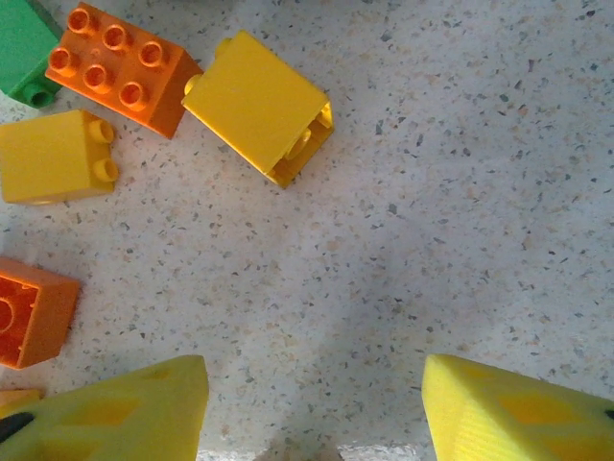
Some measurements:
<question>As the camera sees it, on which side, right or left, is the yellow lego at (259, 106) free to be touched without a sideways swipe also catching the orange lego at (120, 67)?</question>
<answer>right</answer>
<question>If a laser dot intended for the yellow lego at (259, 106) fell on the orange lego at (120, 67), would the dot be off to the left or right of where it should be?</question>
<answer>left</answer>
